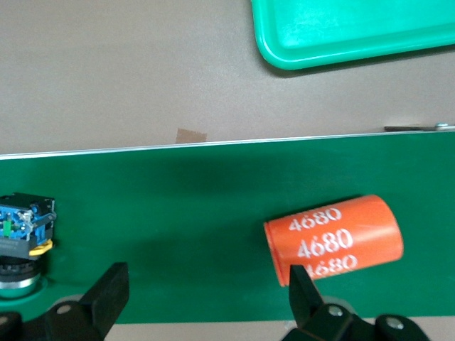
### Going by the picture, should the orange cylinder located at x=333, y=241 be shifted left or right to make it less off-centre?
left

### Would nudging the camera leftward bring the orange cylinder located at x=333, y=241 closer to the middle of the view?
no

